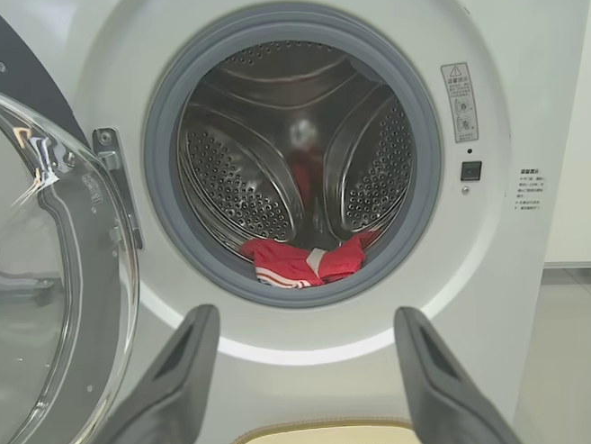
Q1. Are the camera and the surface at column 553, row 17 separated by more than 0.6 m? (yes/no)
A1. no

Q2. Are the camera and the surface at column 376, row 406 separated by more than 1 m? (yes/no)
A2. no

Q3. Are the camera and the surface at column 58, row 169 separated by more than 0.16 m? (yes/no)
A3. yes

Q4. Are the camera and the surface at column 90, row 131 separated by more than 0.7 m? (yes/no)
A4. no

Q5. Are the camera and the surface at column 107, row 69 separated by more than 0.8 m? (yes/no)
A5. no

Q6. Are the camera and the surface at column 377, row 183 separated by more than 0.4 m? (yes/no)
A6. yes

